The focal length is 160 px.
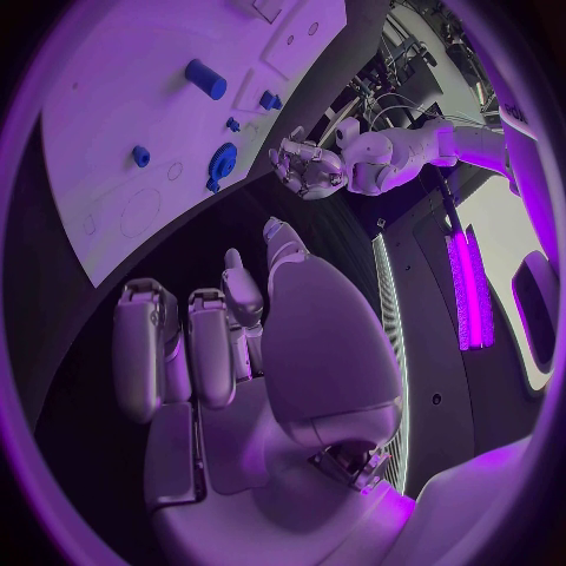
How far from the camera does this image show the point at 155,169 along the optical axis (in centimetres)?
13.2

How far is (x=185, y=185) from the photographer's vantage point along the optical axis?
0.208m

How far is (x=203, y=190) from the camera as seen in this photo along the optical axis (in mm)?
262

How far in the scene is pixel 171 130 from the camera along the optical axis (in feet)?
0.374

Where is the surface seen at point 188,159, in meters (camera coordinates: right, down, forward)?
(-0.124, -0.135, 0.173)

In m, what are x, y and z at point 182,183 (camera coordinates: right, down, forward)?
(-0.146, -0.121, 0.197)

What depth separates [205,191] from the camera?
10.73 inches

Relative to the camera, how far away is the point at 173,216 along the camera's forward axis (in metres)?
0.233

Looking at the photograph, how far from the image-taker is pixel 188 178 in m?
0.201

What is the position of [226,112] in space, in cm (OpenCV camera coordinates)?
(-7.1, -18.7, 16.4)

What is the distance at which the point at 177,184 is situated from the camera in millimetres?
189

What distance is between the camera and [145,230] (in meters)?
0.186
